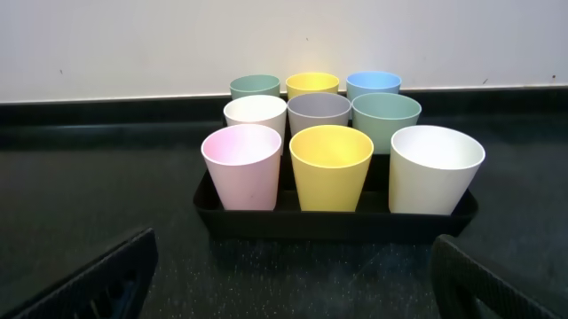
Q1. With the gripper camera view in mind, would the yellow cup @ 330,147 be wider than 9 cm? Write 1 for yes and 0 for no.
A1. 0

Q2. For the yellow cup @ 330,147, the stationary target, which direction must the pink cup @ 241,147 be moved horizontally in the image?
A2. right

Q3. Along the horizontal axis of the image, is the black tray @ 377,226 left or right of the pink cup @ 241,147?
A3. right

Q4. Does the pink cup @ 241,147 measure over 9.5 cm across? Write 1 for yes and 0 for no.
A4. 0

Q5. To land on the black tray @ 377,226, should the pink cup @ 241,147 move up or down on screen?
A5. down

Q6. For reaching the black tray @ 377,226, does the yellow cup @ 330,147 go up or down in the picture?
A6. down

